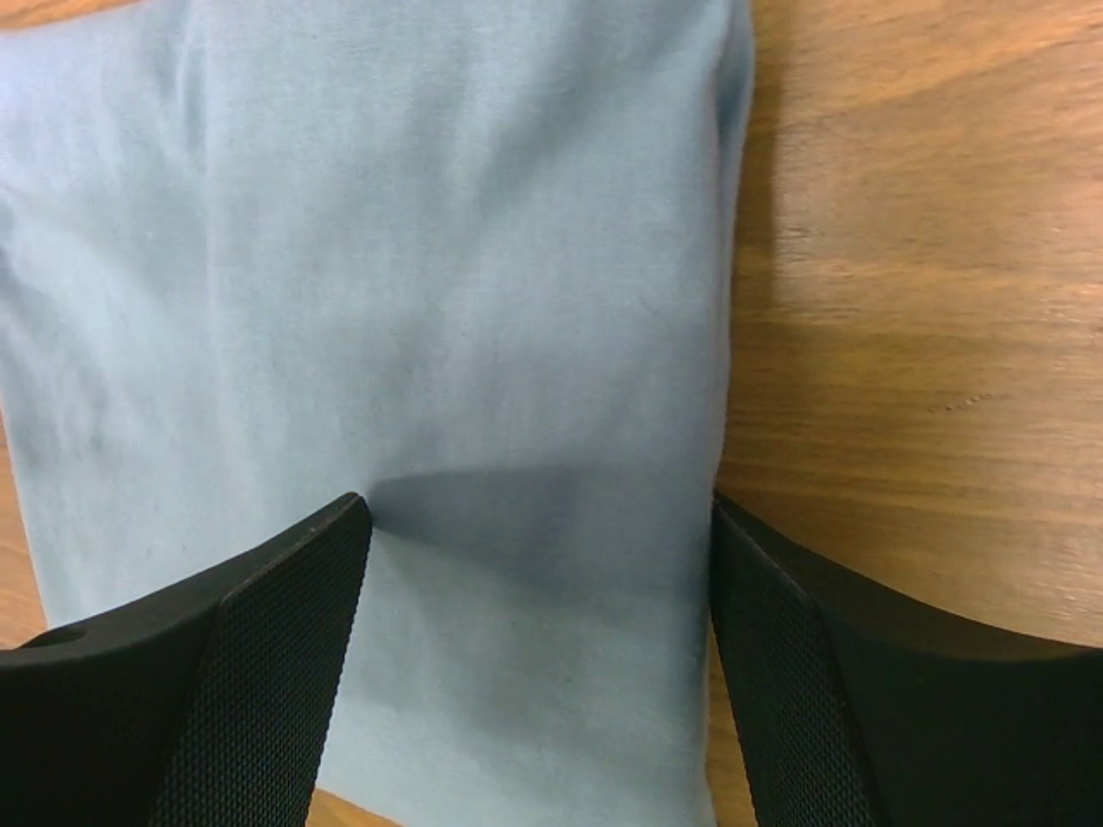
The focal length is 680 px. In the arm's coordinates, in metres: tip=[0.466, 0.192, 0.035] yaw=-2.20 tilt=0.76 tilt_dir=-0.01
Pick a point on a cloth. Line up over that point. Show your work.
Cloth: at (397, 254)
Where the gripper would land: (528, 506)
Gap right in the picture ≈ -0.028 m
Gap up in the picture ≈ 0.054 m
Picture right, in the arm's axes = (cos(yaw), sin(yaw)) = (cos(-2.20), sin(-2.20)) = (-0.589, -0.808)
Picture up, in the arm's axes = (-sin(yaw), cos(yaw)) = (0.808, -0.589)
Move = gap right · picture right + gap up · picture up = -0.028 · (-0.589, -0.808) + 0.054 · (0.808, -0.589) = (0.060, -0.009) m
New position = tip + move = (0.466, 0.192) + (0.060, -0.009) = (0.526, 0.183) m
Distance to move = √(0.060² + (-0.009)²) = 0.061 m
Already lined up (within 0.02 m)? 0.061 ≥ 0.02, so no
